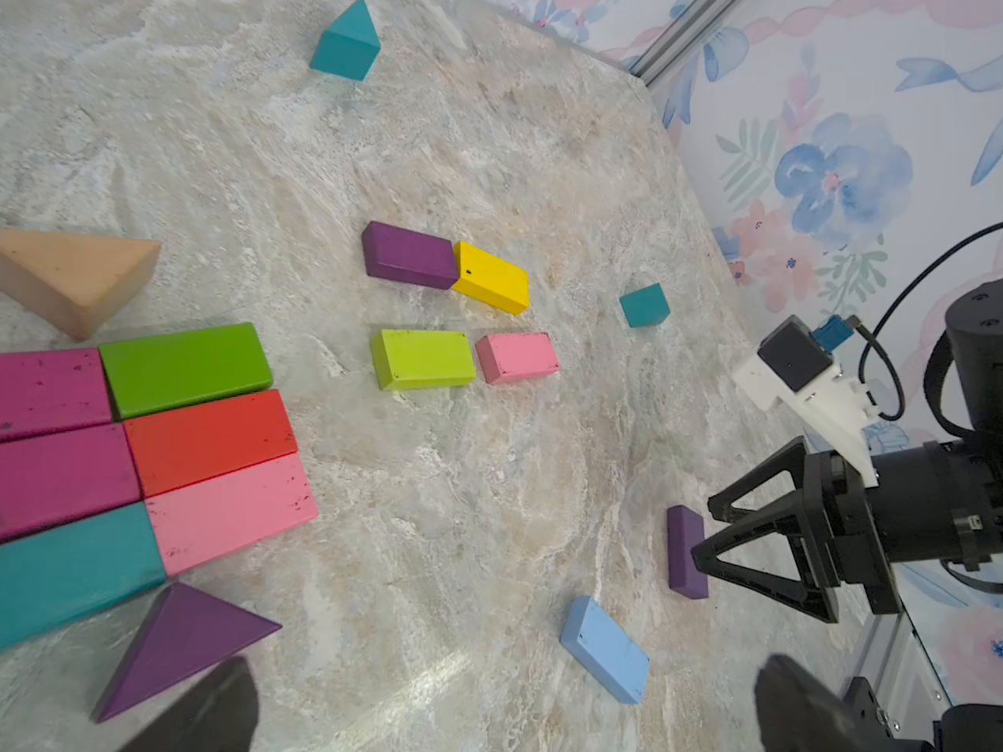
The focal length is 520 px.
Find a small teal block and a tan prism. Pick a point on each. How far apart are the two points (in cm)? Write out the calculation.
Small teal block: pixel (645, 307), depth ~ 48.9 cm
Tan prism: pixel (66, 274), depth ~ 19.2 cm
Difference in the image plane ~ 29.0 cm
Depth difference = 48.9 - 19.2 = 29.7 cm
Total distance = sqrt(difference in the image plane**2 + depth difference**2) = sqrt(29.0**2 + 29.7**2) = 41.5 cm
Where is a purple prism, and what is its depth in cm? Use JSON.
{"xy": [176, 649], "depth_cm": 17.4}
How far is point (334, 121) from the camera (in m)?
0.34
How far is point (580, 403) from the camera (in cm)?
40.2
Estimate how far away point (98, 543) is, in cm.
18.2
